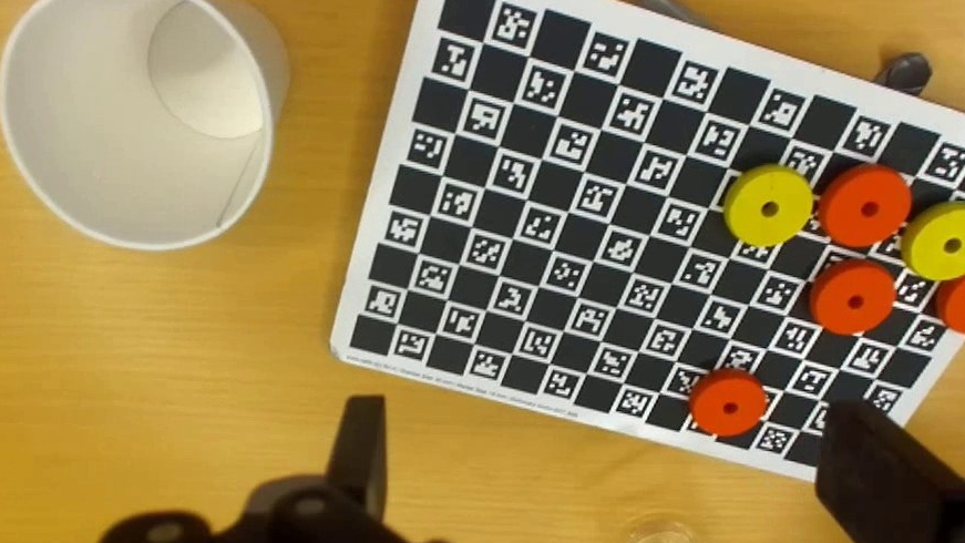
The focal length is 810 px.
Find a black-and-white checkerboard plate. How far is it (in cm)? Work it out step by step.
Pixel: (555, 290)
Endpoints: (380, 148), (944, 327)
Span in pixels = √((944 − 380)² + (327 − 148)²) = 592 px
True span ≈ 28.4 cm
Distance = focal length × true span / span in pixels = 810 × 28.4 / 592 = 38.9 cm
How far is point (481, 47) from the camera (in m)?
0.34
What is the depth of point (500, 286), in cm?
39.1
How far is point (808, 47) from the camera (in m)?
0.35
